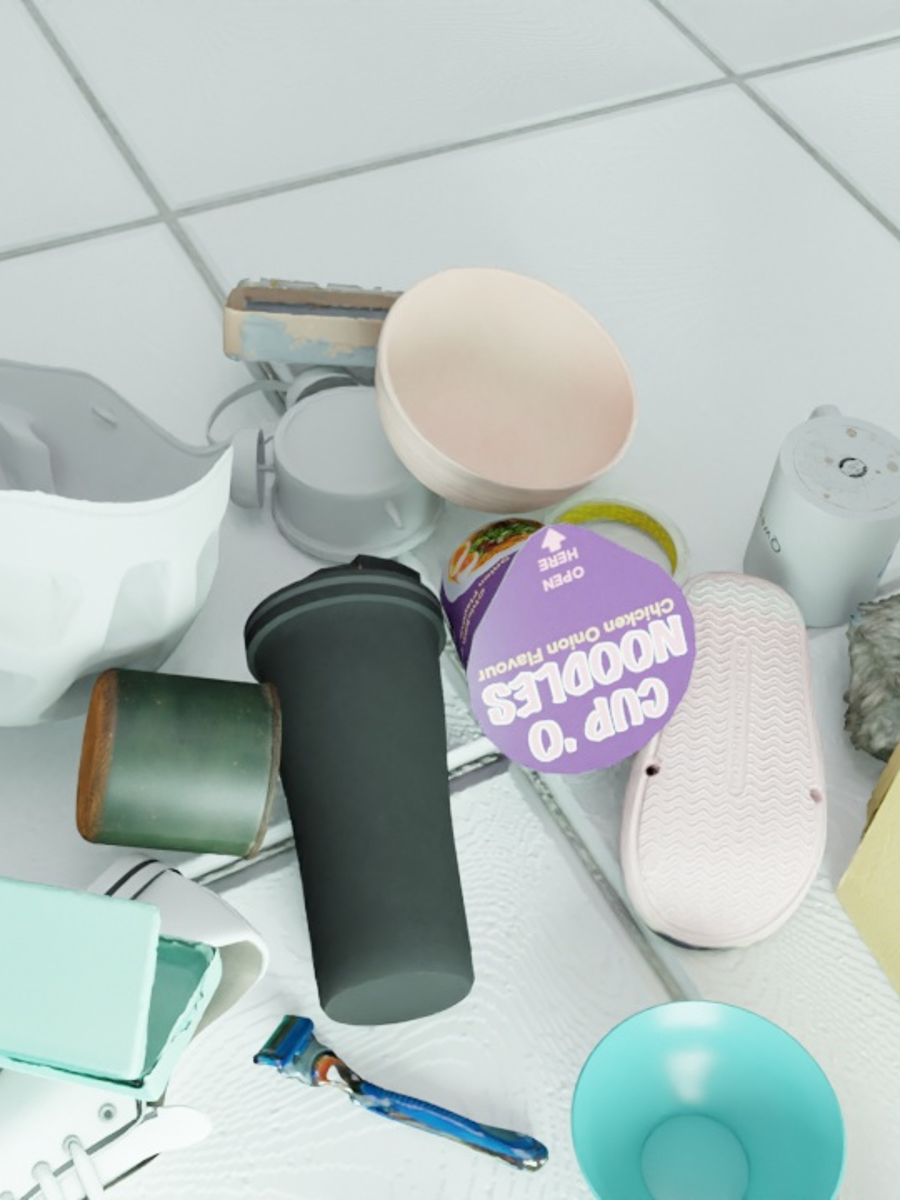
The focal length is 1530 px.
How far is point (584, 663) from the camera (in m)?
0.751
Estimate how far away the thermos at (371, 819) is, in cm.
76.1
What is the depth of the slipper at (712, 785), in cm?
82.1
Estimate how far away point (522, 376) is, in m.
0.833
